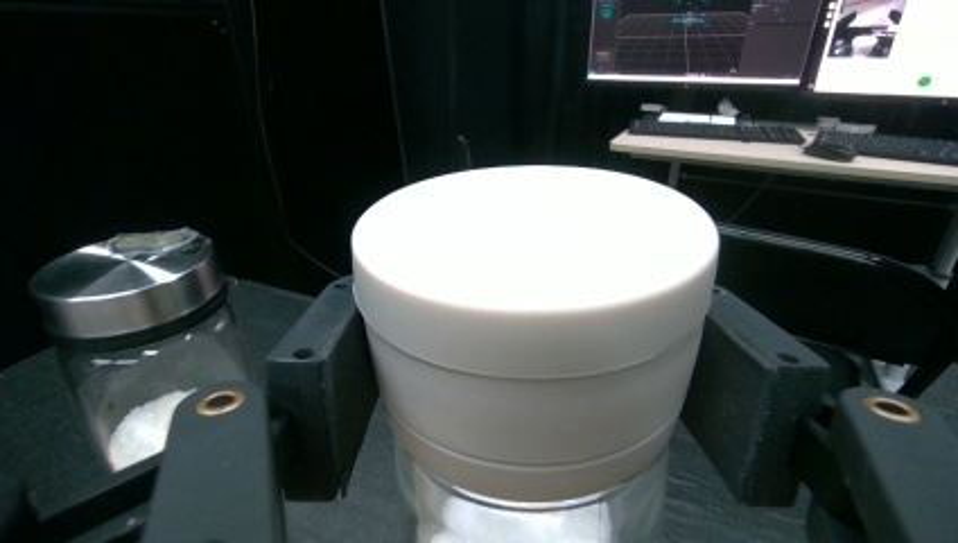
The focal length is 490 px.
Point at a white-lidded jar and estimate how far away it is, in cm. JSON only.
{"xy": [536, 340], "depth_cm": 6.2}
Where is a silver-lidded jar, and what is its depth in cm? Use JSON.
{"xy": [129, 340], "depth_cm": 16.3}
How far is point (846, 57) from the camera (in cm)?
158.8
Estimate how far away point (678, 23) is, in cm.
175.8
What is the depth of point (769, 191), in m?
1.908
